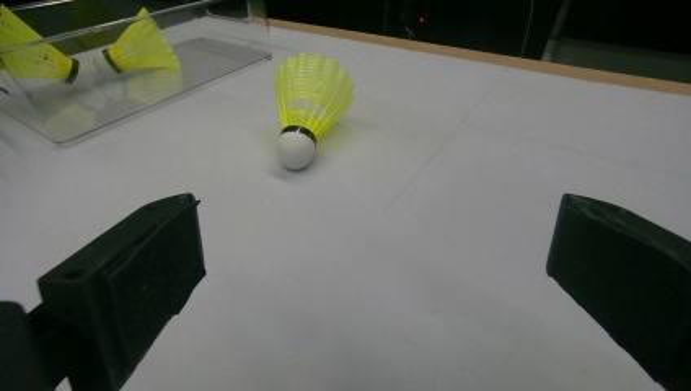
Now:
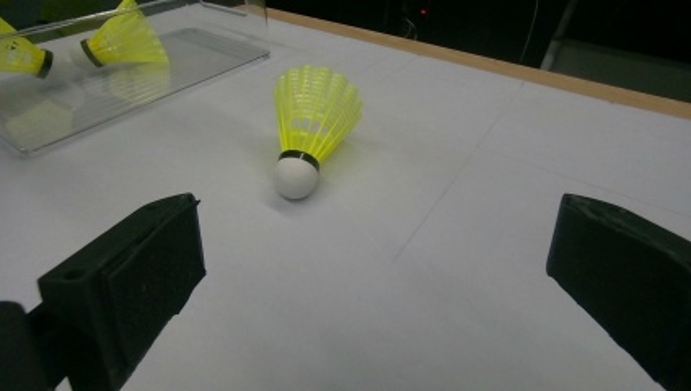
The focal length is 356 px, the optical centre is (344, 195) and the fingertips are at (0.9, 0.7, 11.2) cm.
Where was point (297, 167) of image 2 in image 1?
[297, 140]
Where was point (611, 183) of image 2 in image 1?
[594, 148]
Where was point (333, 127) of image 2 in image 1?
[327, 106]
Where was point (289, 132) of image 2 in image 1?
[288, 111]
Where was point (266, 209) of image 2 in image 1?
[270, 178]
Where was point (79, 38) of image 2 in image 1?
[100, 49]
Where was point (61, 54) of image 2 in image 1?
[85, 62]
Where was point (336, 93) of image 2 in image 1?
[329, 76]
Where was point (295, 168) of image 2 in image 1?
[295, 141]
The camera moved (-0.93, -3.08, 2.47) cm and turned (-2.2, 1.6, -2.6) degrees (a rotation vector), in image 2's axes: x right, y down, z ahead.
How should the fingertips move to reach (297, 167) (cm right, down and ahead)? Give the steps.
In image 1: (297, 140)
Lens distortion: small
Without the rotation = (297, 140) rotated by (2.2, -1.6, 2.6) degrees = (289, 123)
Shift in y = 123 - 167 = -44 px
Pixels from centre = 123 - 195 = -72 px
Depth = (focal length * move down - pixels from centre * move ahead) / shift = (356 * (-3.08) - (-72) * 2.47) / (-44) = (-1096.48 - (-177.84)) / (-44) = -918.64 / (-44) = 20.9 cm
Right of the camera = (x - centre x) * depth / focal length = (297 - 344) * 20.9 / 356 = -2.8 cm
Down from the camera = (y - centre y) * depth / focal length = (167 - 195) * 20.9 / 356 = -1.6 cm
Offset = (right, down, depth) - fingertips = (-2.8, -1.6, 20.9) - (0.9, 0.7, 11.2) = (-3.7, -2.3, 9.7) cm
Between the fingers? no
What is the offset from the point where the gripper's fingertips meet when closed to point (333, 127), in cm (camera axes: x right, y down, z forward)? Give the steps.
In image 1: (327, 106)
Lens distortion: small
Without the rotation = (327, 106) rotated by (2.2, -1.6, 2.6) degrees = (321, 90)
Shift in y = 90 - 127 = -37 px
Pixels from centre = 90 - 195 = -105 px
Depth = (focal length * move down - pixels from centre * move ahead) / shift = (356 * (-3.08) - (-105) * 2.47) / (-37) = (-1096.48 - (-259.35)) / (-37) = -837.13 / (-37) = 22.6 cm
Right of the camera = (x - centre x) * depth / focal length = (333 - 344) * 22.6 / 356 = -0.7 cm
Down from the camera = (y - centre y) * depth / focal length = (127 - 195) * 22.6 / 356 = -4.3 cm
Offset = (right, down, depth) - fingertips = (-0.7, -4.3, 22.6) - (0.9, 0.7, 11.2) = (-1.6, -5.0, 11.4) cm
Between the fingers? no
